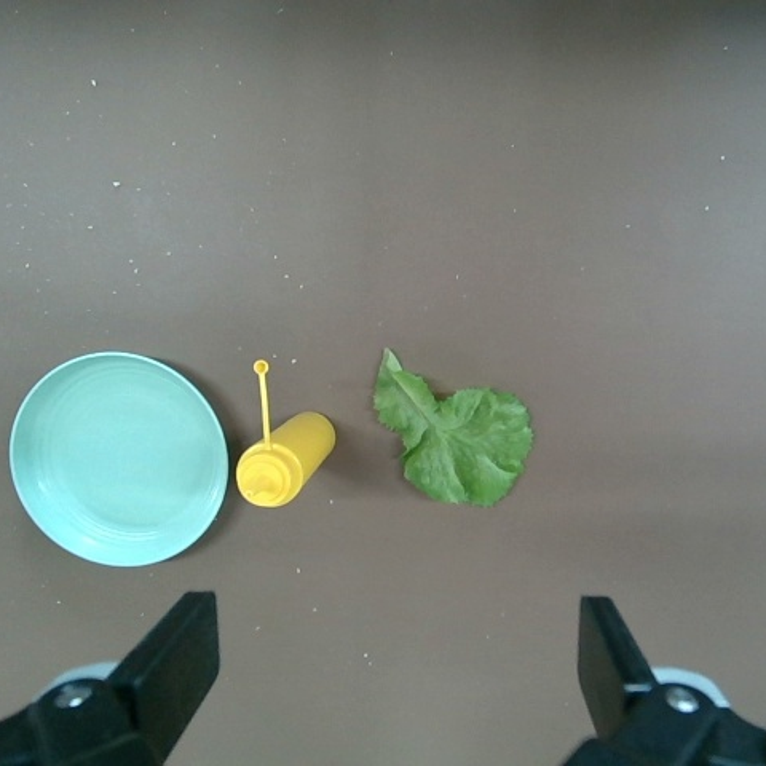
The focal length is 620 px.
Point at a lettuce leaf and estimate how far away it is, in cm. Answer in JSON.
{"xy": [457, 441], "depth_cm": 56.9}
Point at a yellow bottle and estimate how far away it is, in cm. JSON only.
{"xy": [284, 463], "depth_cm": 43.0}
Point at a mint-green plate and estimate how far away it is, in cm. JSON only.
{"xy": [120, 460], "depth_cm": 57.4}
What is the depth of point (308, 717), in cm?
61.0
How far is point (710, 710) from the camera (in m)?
0.102
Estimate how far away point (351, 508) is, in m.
0.586
